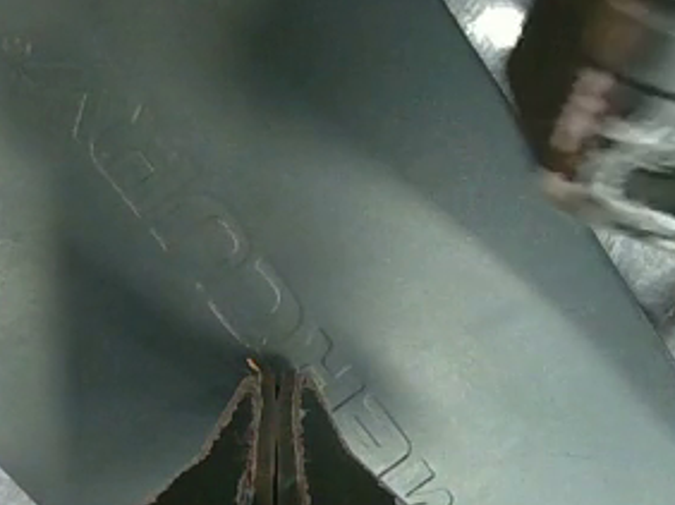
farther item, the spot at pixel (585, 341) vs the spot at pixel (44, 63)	the spot at pixel (585, 341)
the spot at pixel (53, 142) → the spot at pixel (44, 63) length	0.011 m
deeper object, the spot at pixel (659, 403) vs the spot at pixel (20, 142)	the spot at pixel (659, 403)
